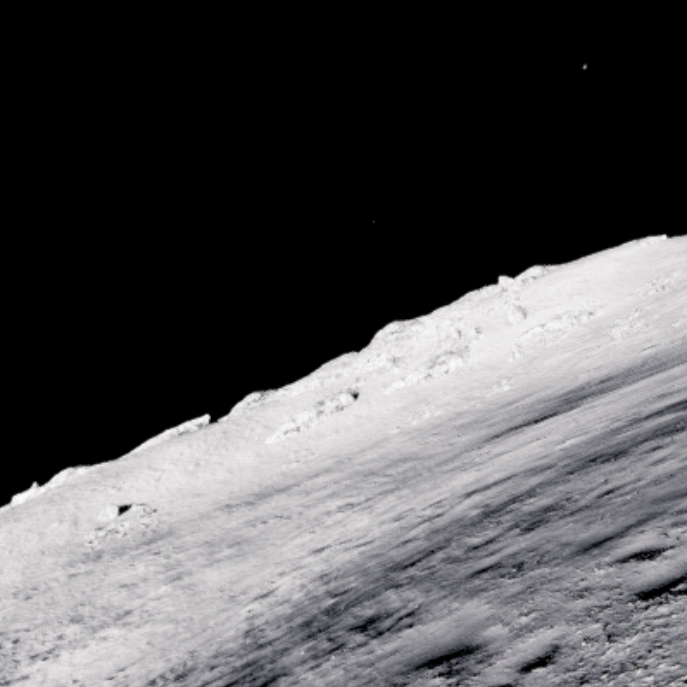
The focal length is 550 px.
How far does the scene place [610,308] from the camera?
195 ft

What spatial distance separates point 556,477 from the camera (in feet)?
43.8

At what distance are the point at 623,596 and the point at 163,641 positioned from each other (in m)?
26.7

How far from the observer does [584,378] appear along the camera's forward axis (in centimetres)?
4286

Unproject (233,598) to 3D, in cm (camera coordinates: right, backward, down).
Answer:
(-472, -2782, 1137)

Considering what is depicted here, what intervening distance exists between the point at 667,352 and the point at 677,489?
33.5m

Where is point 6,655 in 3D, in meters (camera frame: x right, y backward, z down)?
(-19.36, -37.89, 17.85)

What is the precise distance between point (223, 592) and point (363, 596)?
789 inches

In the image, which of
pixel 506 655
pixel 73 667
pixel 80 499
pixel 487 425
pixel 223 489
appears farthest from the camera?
pixel 80 499

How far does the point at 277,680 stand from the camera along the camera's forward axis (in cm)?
985

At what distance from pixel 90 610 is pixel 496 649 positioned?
40362mm

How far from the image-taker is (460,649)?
244 inches

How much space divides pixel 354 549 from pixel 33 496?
79.8 meters

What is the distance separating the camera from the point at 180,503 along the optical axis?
6417 centimetres

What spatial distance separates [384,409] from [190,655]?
46.9 metres

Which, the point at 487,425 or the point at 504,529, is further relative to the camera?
the point at 487,425

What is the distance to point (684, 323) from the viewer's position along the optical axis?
43732mm

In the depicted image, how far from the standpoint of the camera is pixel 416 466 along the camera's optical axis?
116 feet

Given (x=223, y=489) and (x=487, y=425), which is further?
(x=223, y=489)

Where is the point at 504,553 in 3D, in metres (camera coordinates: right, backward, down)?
(2.77, -9.57, 3.47)

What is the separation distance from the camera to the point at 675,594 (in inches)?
196

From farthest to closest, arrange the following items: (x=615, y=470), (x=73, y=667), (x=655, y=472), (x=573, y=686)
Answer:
(x=73, y=667)
(x=615, y=470)
(x=655, y=472)
(x=573, y=686)

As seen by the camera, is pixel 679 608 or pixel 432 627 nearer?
pixel 679 608
